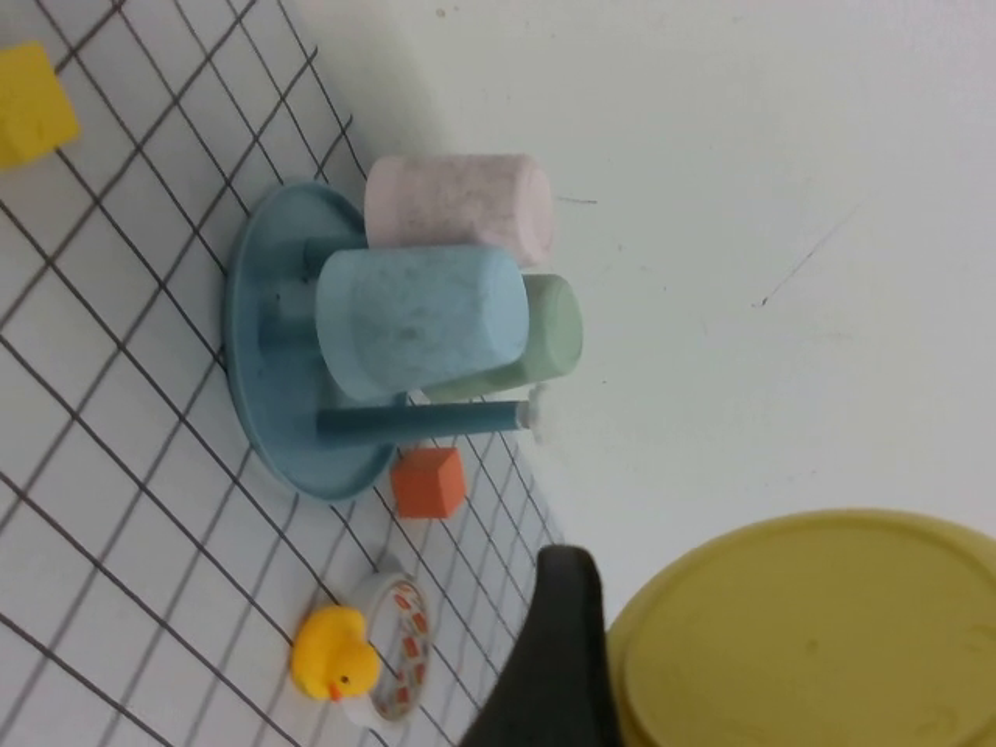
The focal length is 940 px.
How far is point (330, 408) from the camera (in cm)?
51.3
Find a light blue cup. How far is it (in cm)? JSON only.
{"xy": [413, 318], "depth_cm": 41.0}
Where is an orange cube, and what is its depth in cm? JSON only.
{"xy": [427, 478], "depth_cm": 57.4}
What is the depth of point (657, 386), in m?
0.721
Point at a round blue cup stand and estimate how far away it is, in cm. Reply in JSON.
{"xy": [282, 385], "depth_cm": 47.8}
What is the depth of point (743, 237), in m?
0.622
